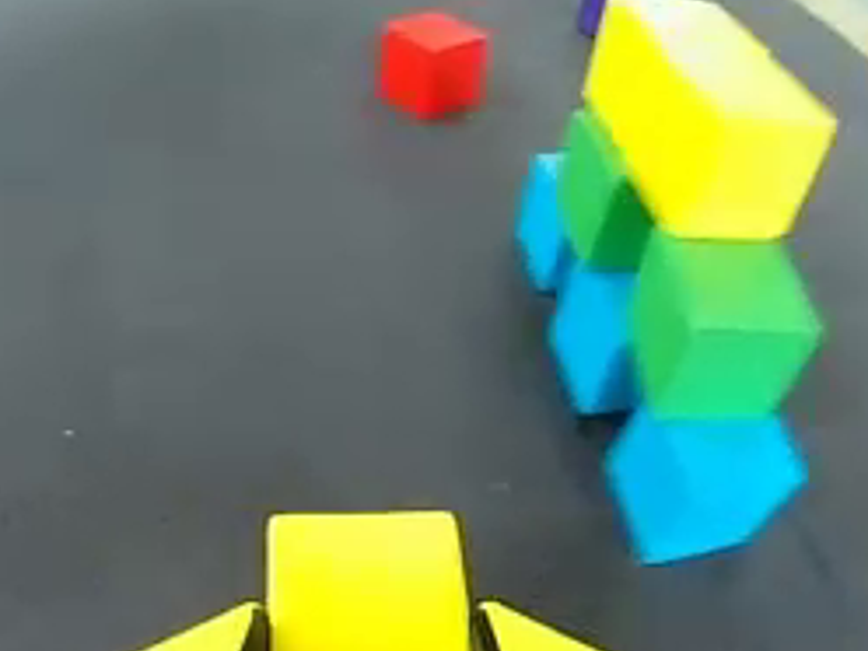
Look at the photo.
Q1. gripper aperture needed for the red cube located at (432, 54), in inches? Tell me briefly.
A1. The red cube located at (432, 54) is roughly 1.5 in across.

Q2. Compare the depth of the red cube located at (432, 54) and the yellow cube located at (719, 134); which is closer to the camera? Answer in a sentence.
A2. In the depth comparison of the red cube located at (432, 54) and the yellow cube located at (719, 134), the closer one is the yellow cube.

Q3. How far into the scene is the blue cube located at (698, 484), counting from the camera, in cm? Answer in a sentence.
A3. Along the camera's viewing axis, the blue cube located at (698, 484) is 14.1 cm out.

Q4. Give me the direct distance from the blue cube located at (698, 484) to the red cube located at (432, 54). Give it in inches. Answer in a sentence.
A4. The distance from the blue cube located at (698, 484) to the red cube located at (432, 54) is 7.2 in.

